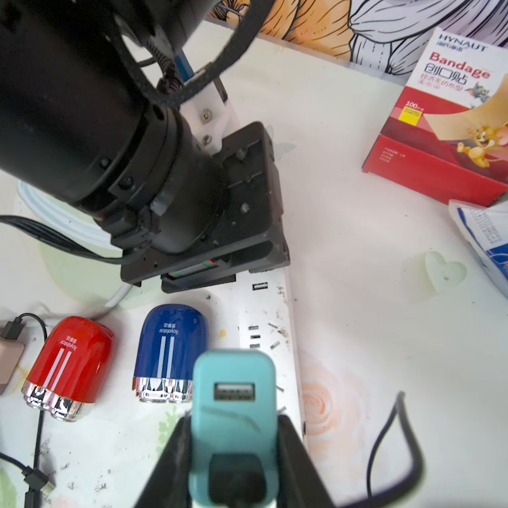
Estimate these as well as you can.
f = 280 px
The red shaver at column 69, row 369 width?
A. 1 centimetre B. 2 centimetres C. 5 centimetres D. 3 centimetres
C
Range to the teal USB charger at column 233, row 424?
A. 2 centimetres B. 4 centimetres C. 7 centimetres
C
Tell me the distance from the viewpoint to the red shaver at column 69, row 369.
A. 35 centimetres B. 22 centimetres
B
